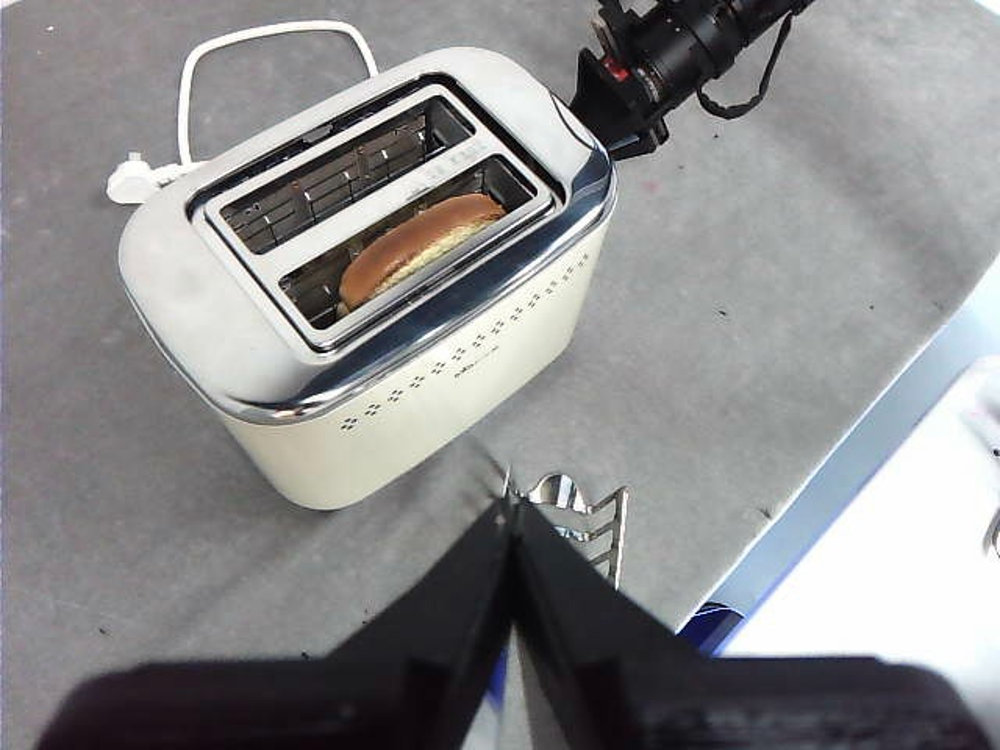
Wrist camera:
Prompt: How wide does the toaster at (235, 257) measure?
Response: Somewhere near 24.8 cm.

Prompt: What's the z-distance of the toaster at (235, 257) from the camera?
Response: It's roughly 34.3 cm from the lens.

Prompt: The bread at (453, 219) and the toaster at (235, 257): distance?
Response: My estimate is 10.8 cm.

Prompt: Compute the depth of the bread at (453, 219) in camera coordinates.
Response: Roughly 36.5 cm from the viewpoint.

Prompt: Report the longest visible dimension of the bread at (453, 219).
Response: I'd put the bread at (453, 219) at 9.5 cm.

